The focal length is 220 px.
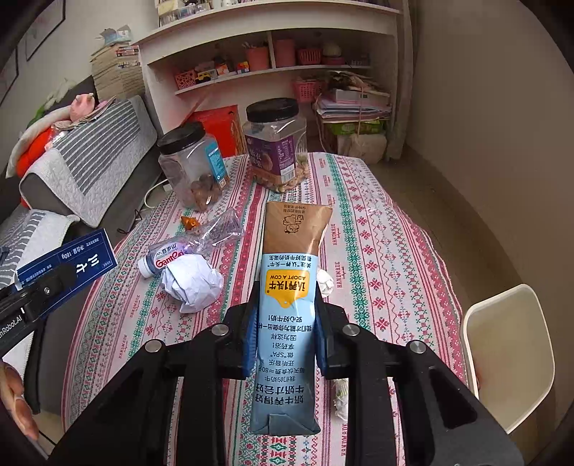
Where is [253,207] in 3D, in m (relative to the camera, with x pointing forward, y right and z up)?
(0.405, -0.063, 0.049)

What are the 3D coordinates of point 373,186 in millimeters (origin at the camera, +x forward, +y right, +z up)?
(418, 174, 97)

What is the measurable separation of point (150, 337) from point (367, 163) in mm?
1015

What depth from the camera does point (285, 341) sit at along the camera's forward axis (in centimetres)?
8.6

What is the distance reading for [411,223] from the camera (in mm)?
347

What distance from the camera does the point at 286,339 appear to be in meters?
0.086

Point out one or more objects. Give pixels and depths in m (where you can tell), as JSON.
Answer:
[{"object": "cream chair", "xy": [509, 355]}, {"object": "patterned table", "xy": [376, 251], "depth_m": 0.311}, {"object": "crushed plastic bottle", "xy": [189, 247], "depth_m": 0.296}, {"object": "crumpled white paper", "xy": [191, 281], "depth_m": 0.237}, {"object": "blue box", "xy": [94, 256]}]

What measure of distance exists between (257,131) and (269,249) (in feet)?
1.042

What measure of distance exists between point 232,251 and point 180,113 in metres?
0.922

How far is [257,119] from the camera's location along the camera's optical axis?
0.338m

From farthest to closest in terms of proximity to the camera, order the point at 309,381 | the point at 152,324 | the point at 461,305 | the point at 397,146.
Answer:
the point at 397,146, the point at 461,305, the point at 152,324, the point at 309,381

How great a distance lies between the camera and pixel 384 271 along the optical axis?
0.287 metres

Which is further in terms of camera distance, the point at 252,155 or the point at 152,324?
the point at 252,155

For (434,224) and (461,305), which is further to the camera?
(434,224)

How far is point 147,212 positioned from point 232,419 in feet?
3.185

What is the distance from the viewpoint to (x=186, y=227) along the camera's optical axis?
15.22 inches

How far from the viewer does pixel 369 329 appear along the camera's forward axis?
9.29 inches

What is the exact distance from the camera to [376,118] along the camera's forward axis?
2.628ft
